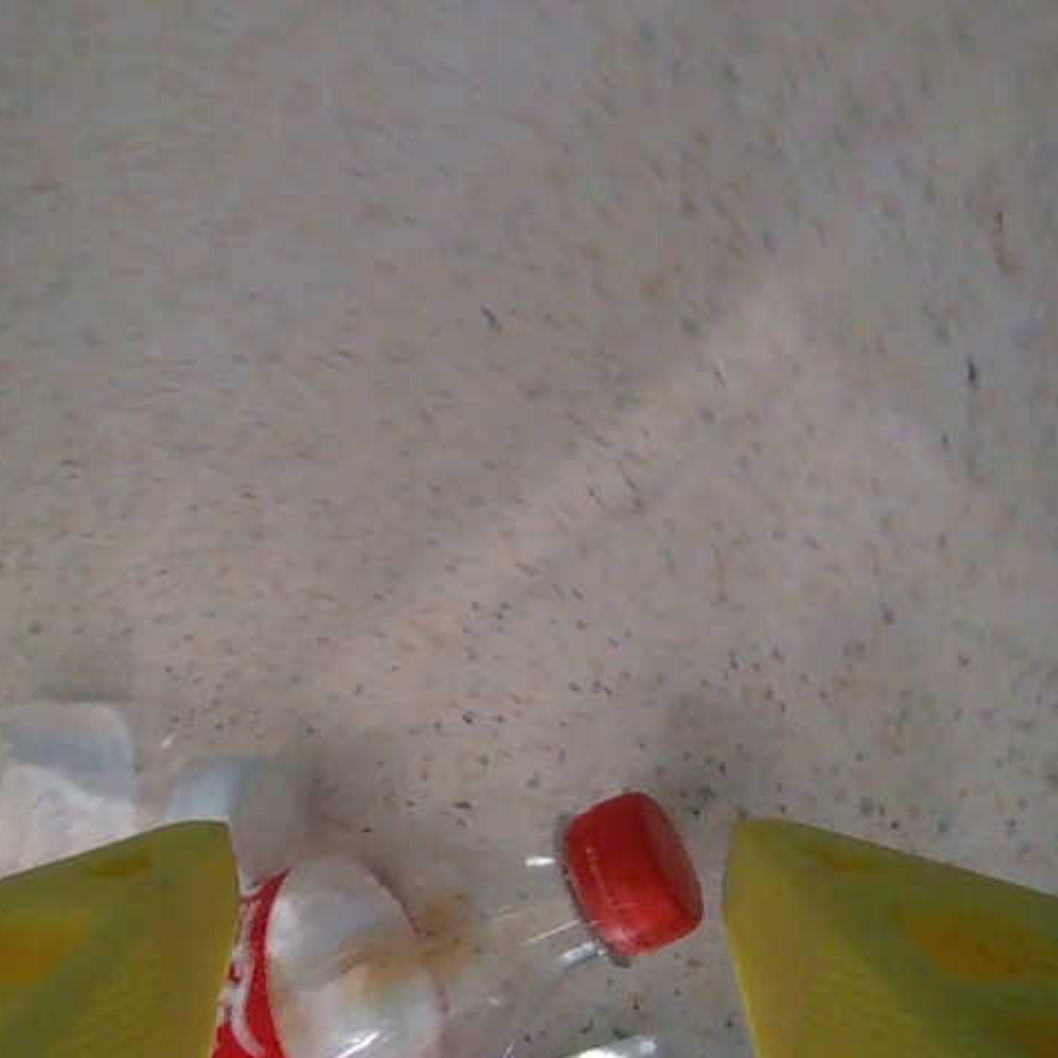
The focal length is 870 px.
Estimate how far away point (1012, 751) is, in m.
0.180
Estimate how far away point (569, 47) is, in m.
0.238
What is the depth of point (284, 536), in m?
0.260
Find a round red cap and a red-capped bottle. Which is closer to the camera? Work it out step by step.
Round red cap: at (631, 873), depth ≈ 16.5 cm
Red-capped bottle: at (361, 963), depth ≈ 20.1 cm
Comparison: 16.5 < 20.1
Closer to the camera: round red cap
